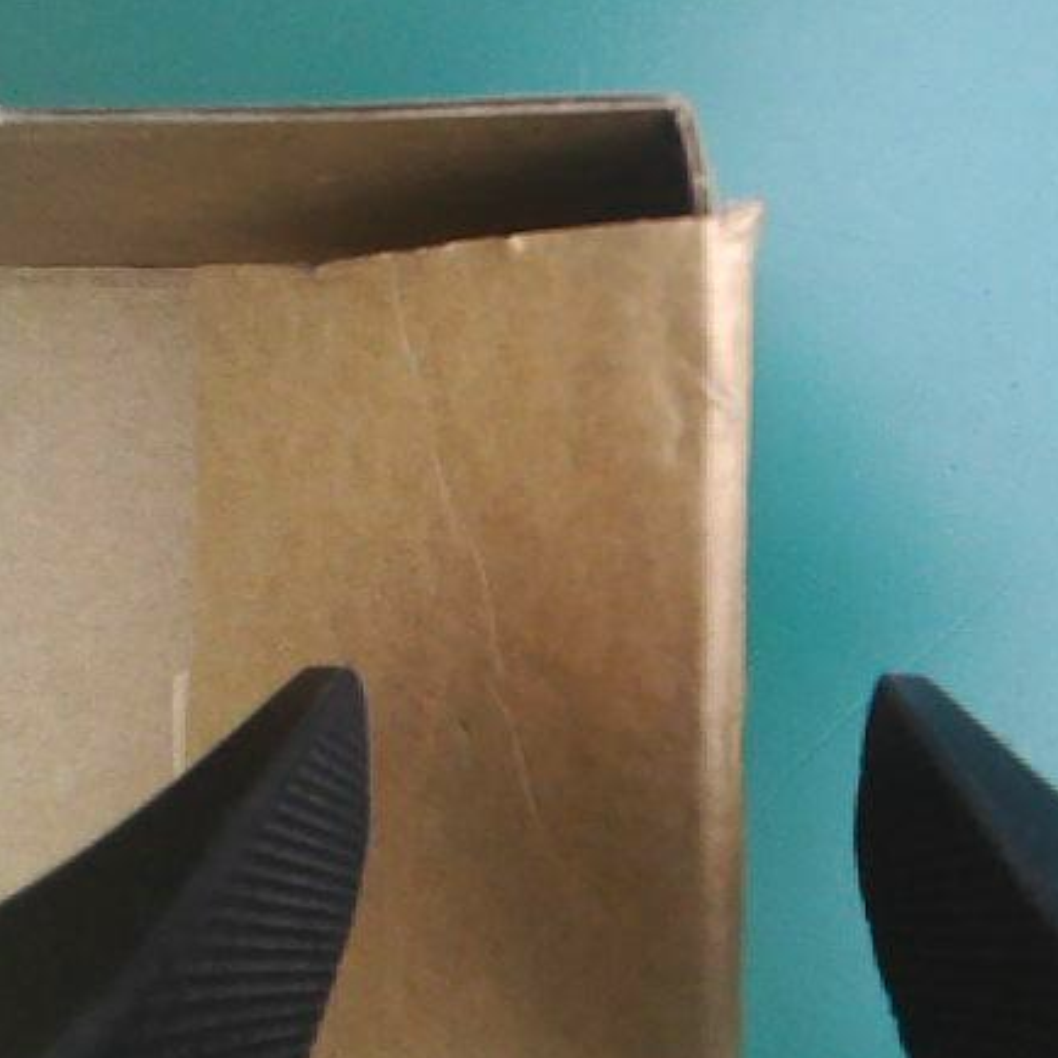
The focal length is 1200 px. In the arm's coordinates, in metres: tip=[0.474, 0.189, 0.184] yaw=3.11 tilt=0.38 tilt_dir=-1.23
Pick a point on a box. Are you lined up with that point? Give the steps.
Box: pixel (215, 401)
Where the gripper would land: (683, 615)
Error right in the picture ≈ -0.083 m
Error up in the picture ≈ 0.037 m
Picture right, in the arm's axes = (cos(yaw), sin(yaw)) = (cos(3.11), sin(3.11)) = (-1.000, 0.032)
Picture up, in the arm's axes = (-sin(yaw), cos(yaw)) = (-0.032, -1.000)
Move = error right × picture right + error up × picture up = -0.083 × (-1.000, 0.032) + 0.037 × (-0.032, -1.000) = (0.082, -0.040) m
Target = tip + move = (0.474, 0.189) + (0.082, -0.040) = (0.556, 0.149) m
Length of the move = √(0.082² + (-0.040)²) = 0.091 m
Lined up (within 0.02 m)? 0.091 ≥ 0.02, so no
